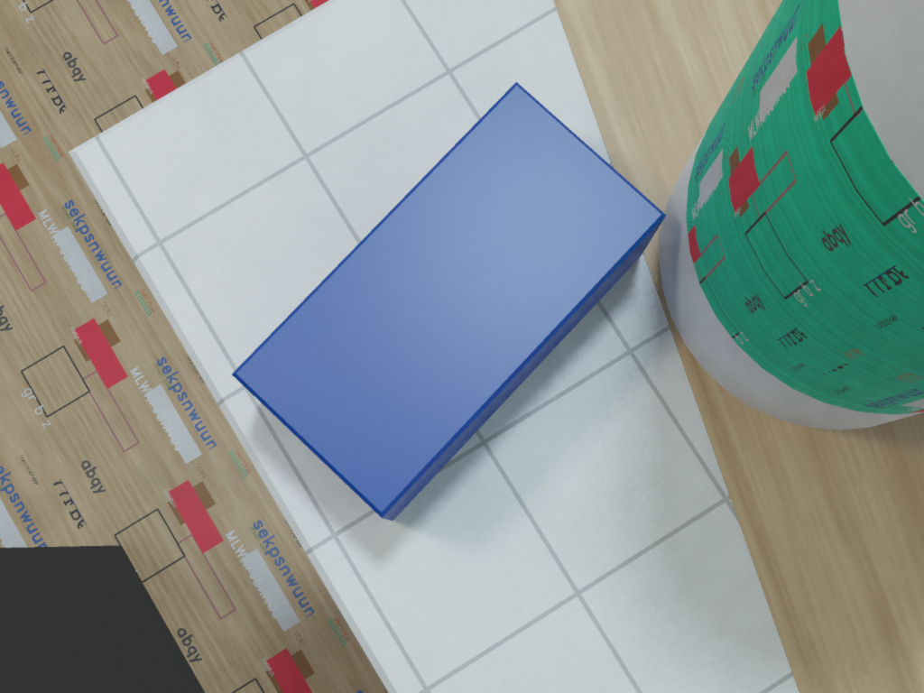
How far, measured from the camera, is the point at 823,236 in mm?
197

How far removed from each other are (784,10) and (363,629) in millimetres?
179

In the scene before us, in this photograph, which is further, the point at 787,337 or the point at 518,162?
the point at 518,162

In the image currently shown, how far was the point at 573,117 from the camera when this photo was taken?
326 millimetres

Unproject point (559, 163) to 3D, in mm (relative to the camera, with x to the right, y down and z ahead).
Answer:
(22, -41, 279)

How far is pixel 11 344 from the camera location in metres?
1.092

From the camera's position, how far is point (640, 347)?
12.45 inches

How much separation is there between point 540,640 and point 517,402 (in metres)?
0.059

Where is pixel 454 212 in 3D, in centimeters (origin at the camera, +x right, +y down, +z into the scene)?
(-0.2, -3.0, 27.7)

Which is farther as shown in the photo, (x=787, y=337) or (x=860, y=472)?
(x=860, y=472)

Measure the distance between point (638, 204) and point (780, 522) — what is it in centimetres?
9.1

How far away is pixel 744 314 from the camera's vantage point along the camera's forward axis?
25.7 cm

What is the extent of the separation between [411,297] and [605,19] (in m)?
0.105

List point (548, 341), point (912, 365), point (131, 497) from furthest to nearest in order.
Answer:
point (131, 497) → point (548, 341) → point (912, 365)

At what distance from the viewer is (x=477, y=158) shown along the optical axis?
279 mm

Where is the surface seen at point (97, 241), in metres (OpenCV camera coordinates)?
(-0.323, -0.093, 1.106)

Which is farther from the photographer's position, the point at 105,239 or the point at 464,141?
the point at 105,239

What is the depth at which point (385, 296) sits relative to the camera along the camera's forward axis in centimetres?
27.4

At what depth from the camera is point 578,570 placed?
1.010 ft

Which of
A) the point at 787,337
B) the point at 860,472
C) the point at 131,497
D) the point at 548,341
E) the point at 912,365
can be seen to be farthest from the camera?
the point at 131,497

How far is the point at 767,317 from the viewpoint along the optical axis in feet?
0.805

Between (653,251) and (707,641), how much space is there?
98 mm

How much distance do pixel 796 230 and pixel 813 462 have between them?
0.394 ft
